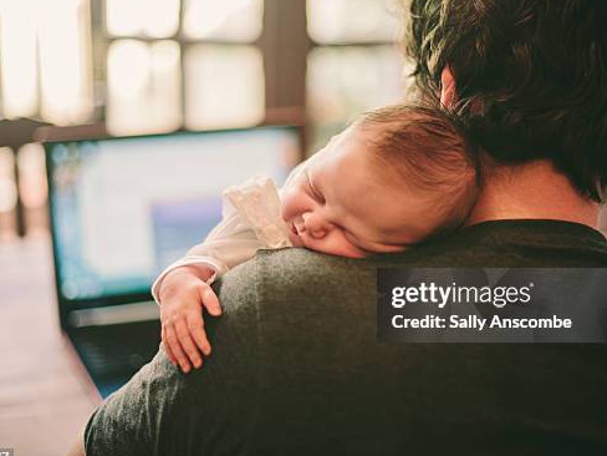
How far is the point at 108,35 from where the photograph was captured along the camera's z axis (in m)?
2.60

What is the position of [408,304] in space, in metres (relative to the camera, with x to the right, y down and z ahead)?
(0.09, 0.07, 0.73)

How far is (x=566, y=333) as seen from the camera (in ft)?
2.34

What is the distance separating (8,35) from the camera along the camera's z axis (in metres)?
2.48

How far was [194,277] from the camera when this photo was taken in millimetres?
824

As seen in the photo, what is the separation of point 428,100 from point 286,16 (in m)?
2.03

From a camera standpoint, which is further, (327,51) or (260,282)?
(327,51)

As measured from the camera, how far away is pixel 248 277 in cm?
72

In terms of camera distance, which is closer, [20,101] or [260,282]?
[260,282]

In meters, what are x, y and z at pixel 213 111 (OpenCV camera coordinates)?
(-0.31, -0.41, 2.94)

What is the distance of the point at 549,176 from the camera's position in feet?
2.60

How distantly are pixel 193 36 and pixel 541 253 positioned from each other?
7.29 feet

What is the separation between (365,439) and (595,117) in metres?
0.36

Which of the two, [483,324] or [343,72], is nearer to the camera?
[483,324]

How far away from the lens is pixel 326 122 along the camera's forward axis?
115 inches

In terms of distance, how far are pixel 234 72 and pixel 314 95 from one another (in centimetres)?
29

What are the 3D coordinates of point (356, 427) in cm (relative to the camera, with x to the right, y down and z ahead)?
(4, 17, 70)

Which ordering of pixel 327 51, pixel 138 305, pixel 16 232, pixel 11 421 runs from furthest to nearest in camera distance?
1. pixel 327 51
2. pixel 16 232
3. pixel 138 305
4. pixel 11 421

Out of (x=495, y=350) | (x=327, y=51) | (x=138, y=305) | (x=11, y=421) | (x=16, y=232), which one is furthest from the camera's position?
(x=327, y=51)

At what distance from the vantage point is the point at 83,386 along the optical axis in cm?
134

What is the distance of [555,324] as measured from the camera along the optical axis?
726 mm

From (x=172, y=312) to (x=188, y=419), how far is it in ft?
0.35

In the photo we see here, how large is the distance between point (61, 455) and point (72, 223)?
0.44 m
